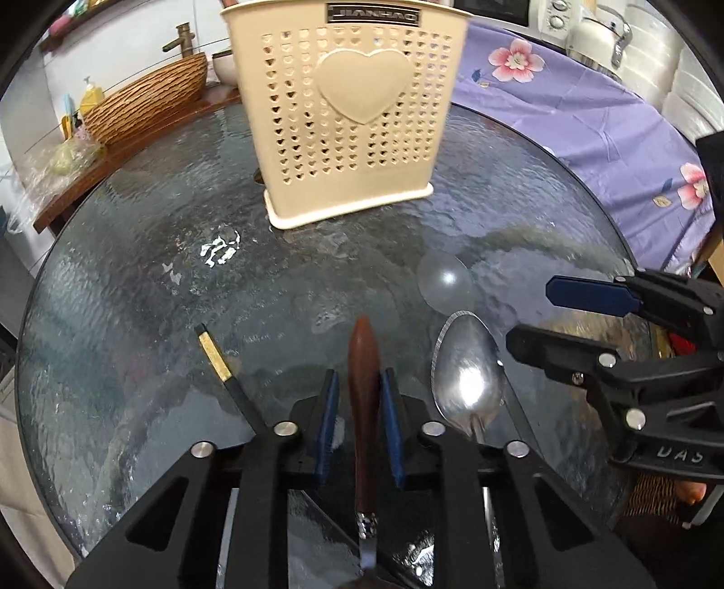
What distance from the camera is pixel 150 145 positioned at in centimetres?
34.7

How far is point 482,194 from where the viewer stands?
22.7 centimetres

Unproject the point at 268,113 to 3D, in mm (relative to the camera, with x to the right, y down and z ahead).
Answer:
(-49, -102, 116)

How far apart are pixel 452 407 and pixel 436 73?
0.193m

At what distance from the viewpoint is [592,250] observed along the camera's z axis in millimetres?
197

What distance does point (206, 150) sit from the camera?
0.290 metres

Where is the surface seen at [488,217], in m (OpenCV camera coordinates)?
(0.106, -0.073, 0.208)

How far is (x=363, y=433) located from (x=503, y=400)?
76 mm

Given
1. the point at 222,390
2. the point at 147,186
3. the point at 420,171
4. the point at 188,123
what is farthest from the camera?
the point at 188,123

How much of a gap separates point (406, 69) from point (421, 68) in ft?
0.036

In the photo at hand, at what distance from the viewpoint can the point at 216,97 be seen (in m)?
0.486

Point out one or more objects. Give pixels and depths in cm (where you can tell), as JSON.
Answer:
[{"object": "yellow soap bottle", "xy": [91, 94]}, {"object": "purple floral cloth", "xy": [565, 122], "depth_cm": 39.6}, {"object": "microwave", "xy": [535, 9]}, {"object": "pale kettle", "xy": [597, 33]}, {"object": "wooden-handled spoon", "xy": [363, 398], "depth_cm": 11.7}, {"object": "wooden counter", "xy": [113, 168]}]

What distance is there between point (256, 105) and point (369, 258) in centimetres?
11.7

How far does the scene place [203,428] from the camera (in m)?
0.116

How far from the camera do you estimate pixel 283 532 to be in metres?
0.046

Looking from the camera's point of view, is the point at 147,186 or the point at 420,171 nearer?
the point at 420,171

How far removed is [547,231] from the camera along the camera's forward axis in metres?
0.204

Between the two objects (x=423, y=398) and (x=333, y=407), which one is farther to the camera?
(x=423, y=398)
